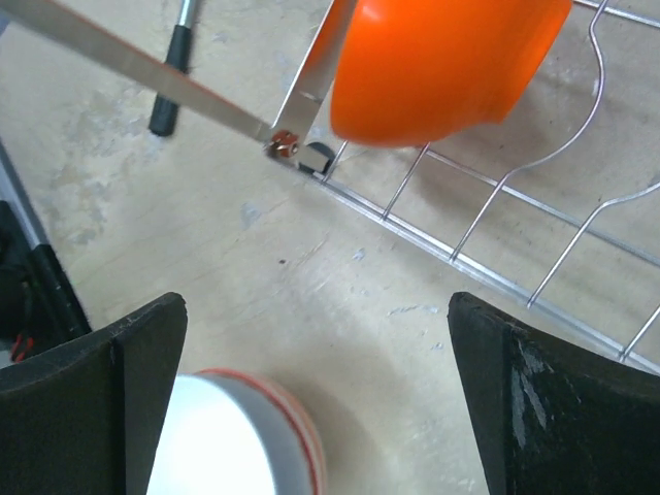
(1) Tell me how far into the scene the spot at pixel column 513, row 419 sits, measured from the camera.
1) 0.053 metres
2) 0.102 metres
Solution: 2)
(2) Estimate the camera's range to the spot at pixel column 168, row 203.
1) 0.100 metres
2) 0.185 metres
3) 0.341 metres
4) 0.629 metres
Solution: 3)
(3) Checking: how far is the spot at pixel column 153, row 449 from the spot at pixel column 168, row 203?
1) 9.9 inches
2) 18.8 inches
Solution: 1)
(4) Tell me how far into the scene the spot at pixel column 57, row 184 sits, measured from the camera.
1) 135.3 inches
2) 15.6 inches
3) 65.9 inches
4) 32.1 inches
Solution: 2)
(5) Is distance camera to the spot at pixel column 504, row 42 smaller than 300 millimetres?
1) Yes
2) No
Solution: 1)
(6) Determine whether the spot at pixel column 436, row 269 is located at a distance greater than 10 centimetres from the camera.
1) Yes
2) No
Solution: 1)
